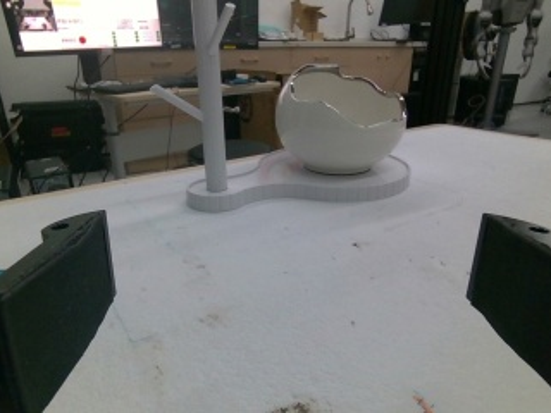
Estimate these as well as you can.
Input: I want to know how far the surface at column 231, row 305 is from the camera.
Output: 8.5 inches
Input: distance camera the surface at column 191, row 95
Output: 56.5 inches
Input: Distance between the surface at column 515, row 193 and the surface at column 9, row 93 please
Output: 119.0 inches
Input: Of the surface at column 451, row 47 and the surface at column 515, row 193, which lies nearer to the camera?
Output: The surface at column 515, row 193
